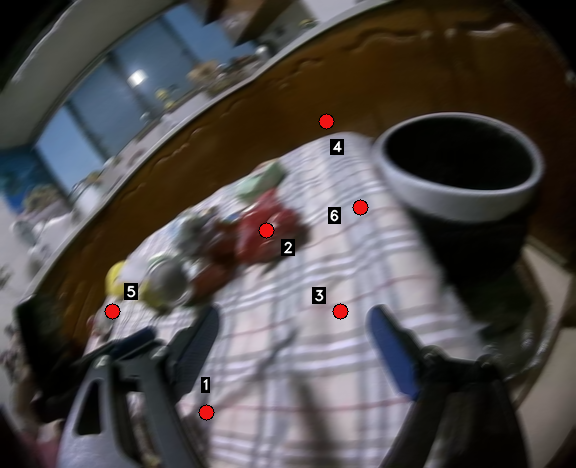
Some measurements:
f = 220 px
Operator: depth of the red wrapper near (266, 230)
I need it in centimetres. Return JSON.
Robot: {"answer_cm": 21.5}
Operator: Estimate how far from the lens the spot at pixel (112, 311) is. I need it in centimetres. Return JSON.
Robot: {"answer_cm": 39.9}
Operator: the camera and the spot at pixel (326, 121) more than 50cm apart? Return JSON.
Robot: {"answer": true}
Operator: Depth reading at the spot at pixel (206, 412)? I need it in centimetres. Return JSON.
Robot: {"answer_cm": 14.4}
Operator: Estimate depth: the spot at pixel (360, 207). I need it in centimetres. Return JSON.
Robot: {"answer_cm": 20.3}
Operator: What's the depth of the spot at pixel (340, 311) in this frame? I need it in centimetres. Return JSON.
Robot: {"answer_cm": 15.3}
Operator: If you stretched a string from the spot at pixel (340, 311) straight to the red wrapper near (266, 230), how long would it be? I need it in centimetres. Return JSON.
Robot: {"answer_cm": 10.6}
